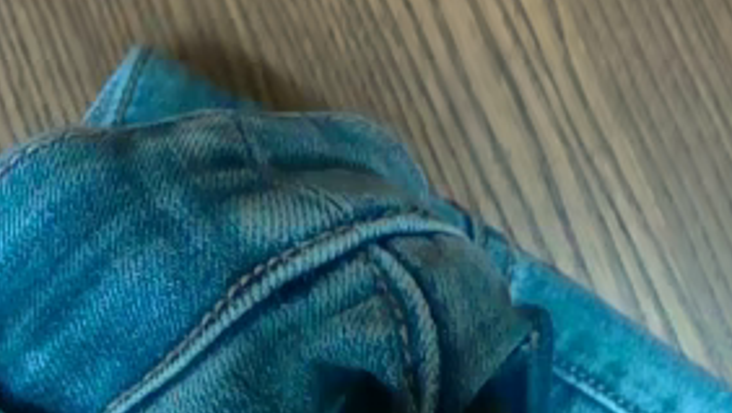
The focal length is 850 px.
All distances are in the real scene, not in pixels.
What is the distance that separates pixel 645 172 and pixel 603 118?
17 mm

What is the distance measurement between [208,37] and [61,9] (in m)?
0.034

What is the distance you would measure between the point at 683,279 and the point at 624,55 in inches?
2.22

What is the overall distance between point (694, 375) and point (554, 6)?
0.095 m

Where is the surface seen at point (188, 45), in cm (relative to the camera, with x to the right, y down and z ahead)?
(-4.1, -3.7, 19.6)

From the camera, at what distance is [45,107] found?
193 millimetres

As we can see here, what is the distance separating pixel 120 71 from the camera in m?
0.193

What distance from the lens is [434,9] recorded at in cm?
20.0

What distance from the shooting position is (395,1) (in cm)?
20.0

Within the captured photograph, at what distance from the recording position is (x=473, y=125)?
0.200 m

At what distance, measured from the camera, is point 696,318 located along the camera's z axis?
202 millimetres

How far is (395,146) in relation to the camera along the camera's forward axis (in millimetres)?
195

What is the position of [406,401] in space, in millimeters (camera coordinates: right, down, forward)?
(4, 20, 91)

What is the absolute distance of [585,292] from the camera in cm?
20.0

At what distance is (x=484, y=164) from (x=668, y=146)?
1.85 inches

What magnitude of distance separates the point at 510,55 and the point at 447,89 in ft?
0.058

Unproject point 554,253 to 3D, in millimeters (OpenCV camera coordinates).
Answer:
(45, 11, 200)

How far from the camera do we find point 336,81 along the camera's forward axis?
19.8cm
